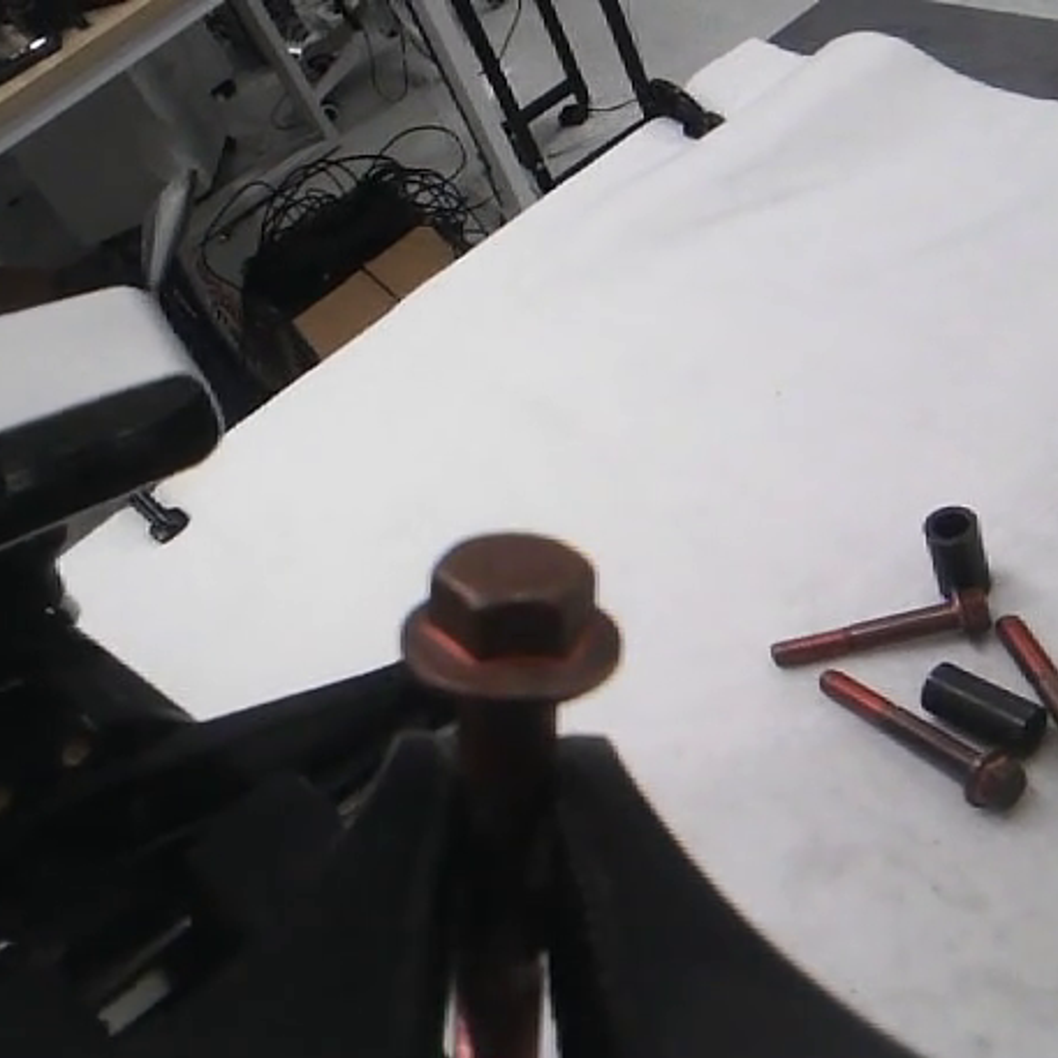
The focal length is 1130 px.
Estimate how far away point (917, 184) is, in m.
0.57
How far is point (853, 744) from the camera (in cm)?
38.3
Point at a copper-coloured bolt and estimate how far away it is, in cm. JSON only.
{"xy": [994, 776], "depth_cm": 34.1}
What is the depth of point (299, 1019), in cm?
6.8
